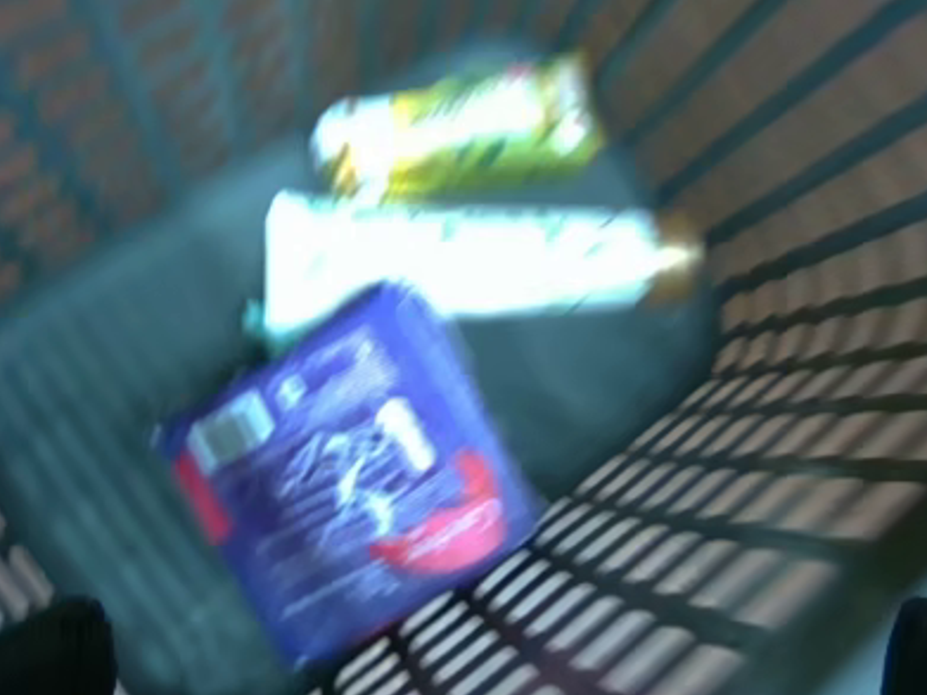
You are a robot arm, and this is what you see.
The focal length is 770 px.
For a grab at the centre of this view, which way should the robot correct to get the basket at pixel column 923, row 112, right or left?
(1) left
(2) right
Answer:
(2) right
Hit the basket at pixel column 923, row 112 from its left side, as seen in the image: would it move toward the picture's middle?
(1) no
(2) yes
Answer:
(1) no
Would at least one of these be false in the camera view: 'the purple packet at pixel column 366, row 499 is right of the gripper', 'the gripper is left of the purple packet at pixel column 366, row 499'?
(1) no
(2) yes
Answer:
(2) yes
